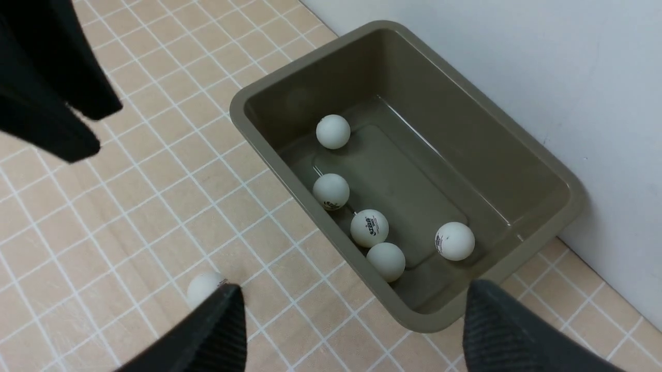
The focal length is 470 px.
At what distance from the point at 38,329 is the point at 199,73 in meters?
0.341

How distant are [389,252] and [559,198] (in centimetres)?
17.1

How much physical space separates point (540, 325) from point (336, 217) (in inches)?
16.67

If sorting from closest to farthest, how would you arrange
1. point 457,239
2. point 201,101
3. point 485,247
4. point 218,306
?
point 218,306 < point 457,239 < point 485,247 < point 201,101

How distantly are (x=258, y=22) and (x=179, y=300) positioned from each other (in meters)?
0.395

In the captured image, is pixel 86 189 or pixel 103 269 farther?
pixel 86 189

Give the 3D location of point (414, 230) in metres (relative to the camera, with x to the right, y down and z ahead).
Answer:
(0.080, 0.040, 0.511)

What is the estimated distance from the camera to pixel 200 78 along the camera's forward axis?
600mm

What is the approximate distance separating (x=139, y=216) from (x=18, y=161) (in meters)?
0.158

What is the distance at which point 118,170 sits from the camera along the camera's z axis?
528 mm

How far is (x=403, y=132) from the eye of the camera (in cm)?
57.3

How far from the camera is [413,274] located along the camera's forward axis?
0.487 meters

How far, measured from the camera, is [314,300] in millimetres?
470

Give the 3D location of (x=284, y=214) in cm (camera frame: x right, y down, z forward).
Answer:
(-6.2, 2.2, 51.4)

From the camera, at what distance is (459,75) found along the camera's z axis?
502mm

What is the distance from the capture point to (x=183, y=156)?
543 mm

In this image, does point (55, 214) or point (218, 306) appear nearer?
point (218, 306)

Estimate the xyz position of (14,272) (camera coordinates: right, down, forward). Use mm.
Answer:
(-323, 77, 466)

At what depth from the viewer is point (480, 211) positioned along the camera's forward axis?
1.730 ft

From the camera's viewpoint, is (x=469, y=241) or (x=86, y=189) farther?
(x=86, y=189)

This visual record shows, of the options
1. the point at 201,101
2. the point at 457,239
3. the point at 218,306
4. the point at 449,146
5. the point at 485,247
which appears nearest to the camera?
the point at 218,306

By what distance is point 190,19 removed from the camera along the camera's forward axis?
64.8 cm

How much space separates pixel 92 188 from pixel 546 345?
1.741 ft
